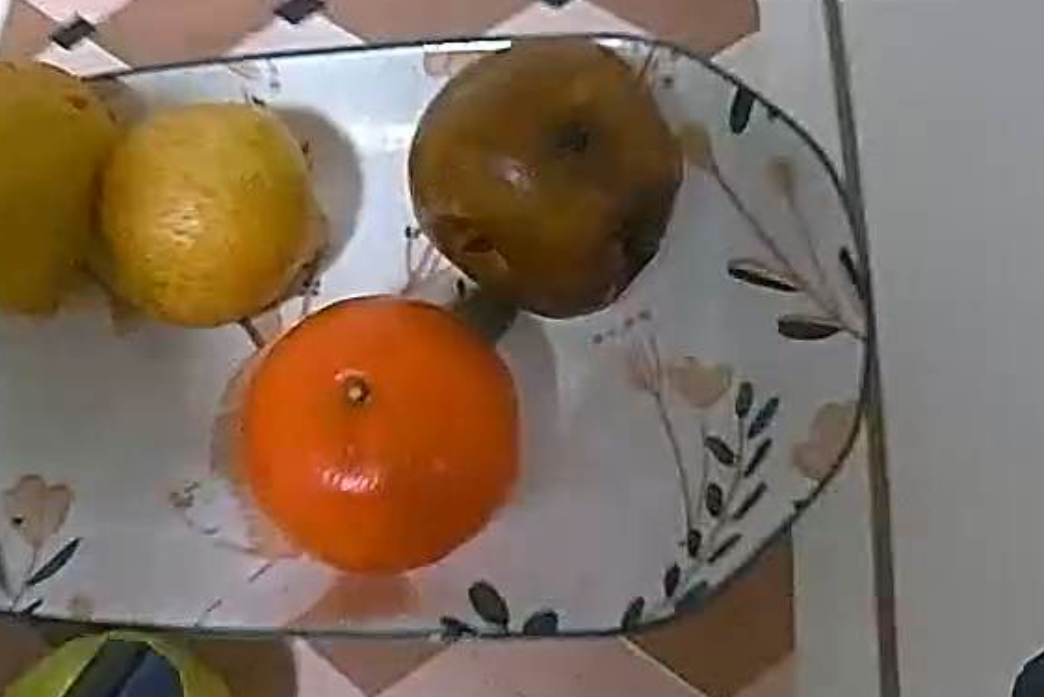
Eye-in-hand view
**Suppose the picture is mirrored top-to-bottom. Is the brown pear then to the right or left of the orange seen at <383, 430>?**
right

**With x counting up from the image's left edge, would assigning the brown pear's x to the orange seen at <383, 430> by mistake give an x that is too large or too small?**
too large

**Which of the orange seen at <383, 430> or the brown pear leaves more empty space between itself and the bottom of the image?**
the brown pear

